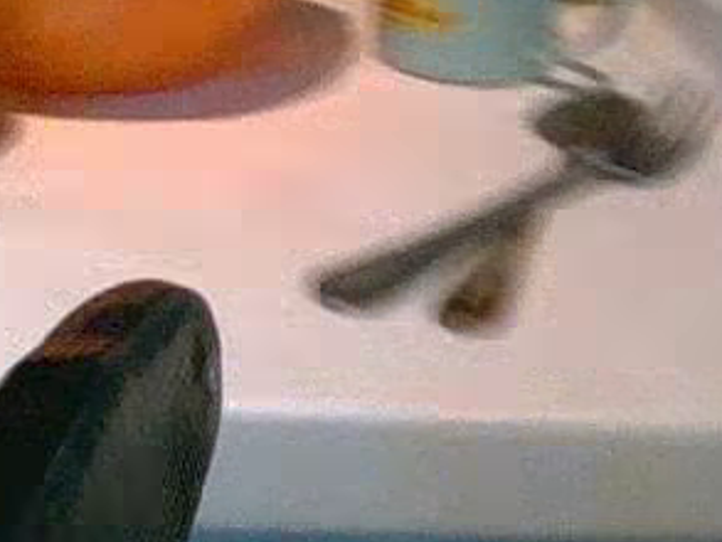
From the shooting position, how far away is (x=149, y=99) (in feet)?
1.141

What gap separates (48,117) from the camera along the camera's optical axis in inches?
12.90

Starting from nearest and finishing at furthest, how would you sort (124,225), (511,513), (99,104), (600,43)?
(511,513) < (124,225) < (99,104) < (600,43)

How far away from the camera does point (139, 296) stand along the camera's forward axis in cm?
9.7

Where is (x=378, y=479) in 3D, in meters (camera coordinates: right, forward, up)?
(0.004, 0.209, -0.043)

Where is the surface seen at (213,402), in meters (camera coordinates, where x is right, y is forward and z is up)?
(-0.015, 0.106, -0.014)

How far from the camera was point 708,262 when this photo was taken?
10.74 inches

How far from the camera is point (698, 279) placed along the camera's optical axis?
26.3cm

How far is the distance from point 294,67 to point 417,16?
0.052 meters

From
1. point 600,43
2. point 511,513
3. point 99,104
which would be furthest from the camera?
point 600,43

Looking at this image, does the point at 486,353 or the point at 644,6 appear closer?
the point at 486,353

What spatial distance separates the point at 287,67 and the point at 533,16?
0.099 meters

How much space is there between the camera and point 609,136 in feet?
1.115

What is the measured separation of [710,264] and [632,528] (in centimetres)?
9.0

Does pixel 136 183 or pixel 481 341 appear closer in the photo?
pixel 481 341

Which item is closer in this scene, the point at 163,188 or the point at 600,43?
the point at 163,188

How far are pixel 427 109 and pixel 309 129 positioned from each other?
0.048 meters

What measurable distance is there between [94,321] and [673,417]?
154 millimetres

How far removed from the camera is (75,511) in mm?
68

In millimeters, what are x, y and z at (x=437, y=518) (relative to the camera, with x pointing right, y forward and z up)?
(16, 212, -52)

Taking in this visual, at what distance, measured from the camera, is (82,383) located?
0.255 feet

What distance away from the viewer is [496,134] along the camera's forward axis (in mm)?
342

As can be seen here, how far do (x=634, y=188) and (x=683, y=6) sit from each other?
0.163m
